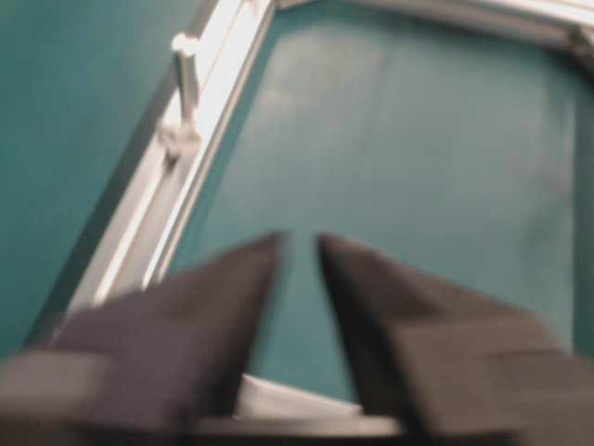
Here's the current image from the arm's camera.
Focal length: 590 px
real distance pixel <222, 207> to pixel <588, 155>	23.8 cm
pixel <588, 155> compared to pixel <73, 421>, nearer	pixel <73, 421>
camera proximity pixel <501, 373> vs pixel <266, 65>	pixel <501, 373>
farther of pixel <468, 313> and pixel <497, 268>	pixel <497, 268>
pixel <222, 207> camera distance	34.0 cm
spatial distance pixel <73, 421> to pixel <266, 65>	36.2 cm
